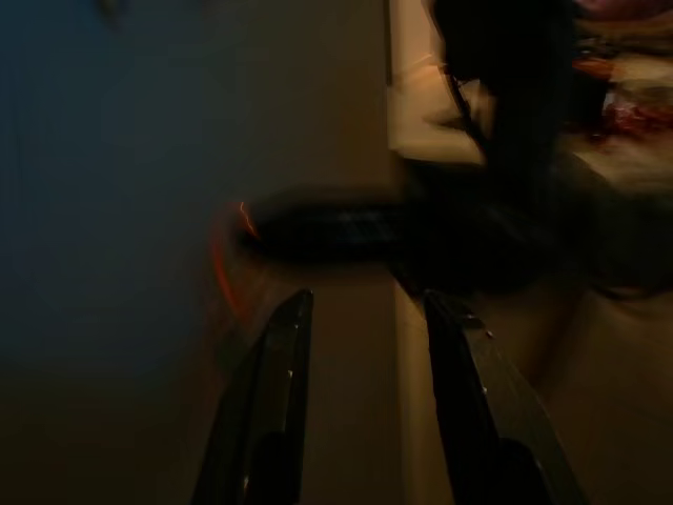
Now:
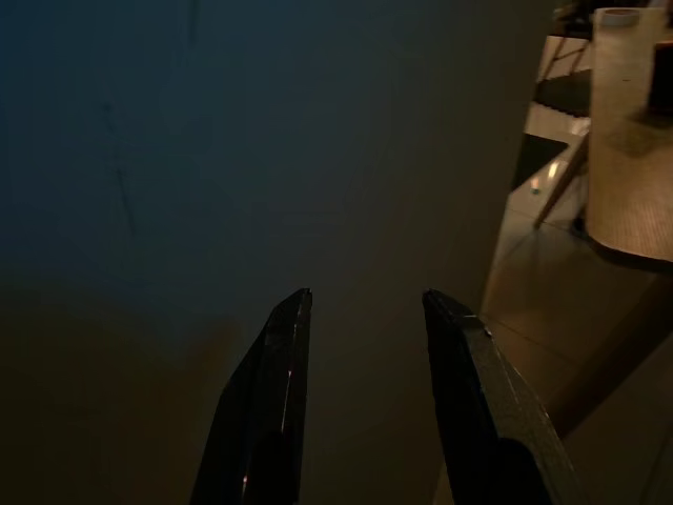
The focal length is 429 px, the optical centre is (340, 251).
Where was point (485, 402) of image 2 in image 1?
on the gripper
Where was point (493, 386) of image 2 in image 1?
on the gripper
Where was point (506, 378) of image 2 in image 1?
on the gripper
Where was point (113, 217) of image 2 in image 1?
out of view
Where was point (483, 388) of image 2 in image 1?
on the gripper
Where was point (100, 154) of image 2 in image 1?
out of view
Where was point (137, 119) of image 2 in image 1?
out of view
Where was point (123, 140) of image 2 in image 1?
out of view
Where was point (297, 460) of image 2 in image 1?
on the gripper
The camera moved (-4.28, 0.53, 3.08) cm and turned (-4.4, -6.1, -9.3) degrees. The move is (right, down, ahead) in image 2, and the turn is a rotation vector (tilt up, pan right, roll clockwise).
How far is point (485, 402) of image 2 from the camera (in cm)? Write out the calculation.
Same point in image 1: it moves with the camera, so can't triangulate
Depth by eye ≈ 7.0 cm
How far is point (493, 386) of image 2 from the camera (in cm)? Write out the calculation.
Same point in image 1: it moves with the camera, so can't triangulate
Depth by eye ≈ 7.3 cm
